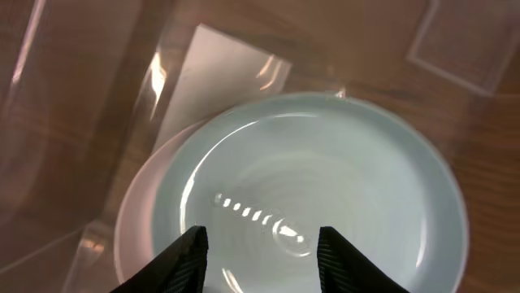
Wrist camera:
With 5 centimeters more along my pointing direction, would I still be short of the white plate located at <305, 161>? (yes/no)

Yes.

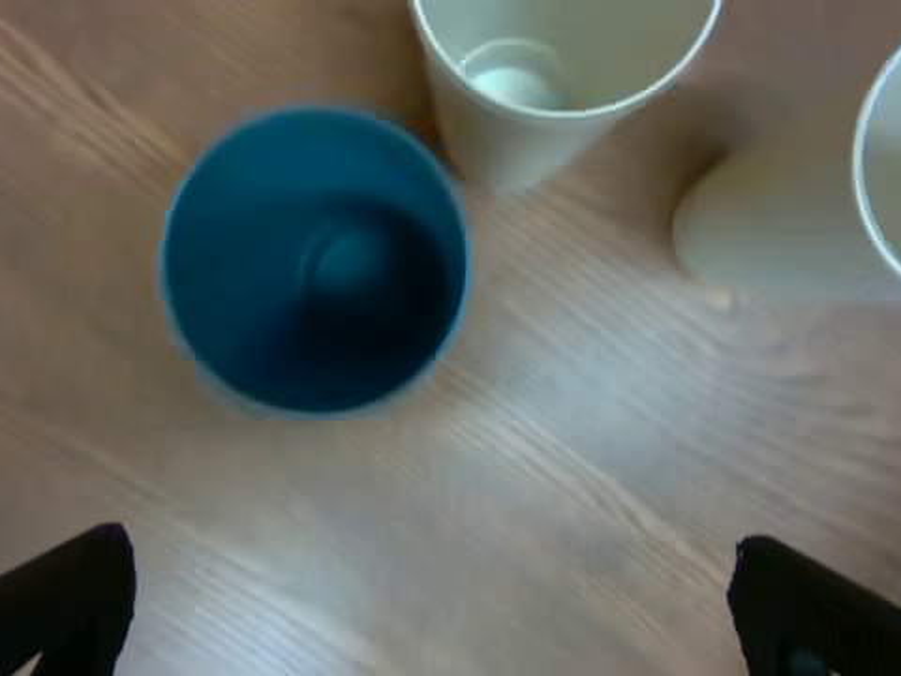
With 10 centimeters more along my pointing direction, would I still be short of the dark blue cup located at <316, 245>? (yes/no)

Yes.

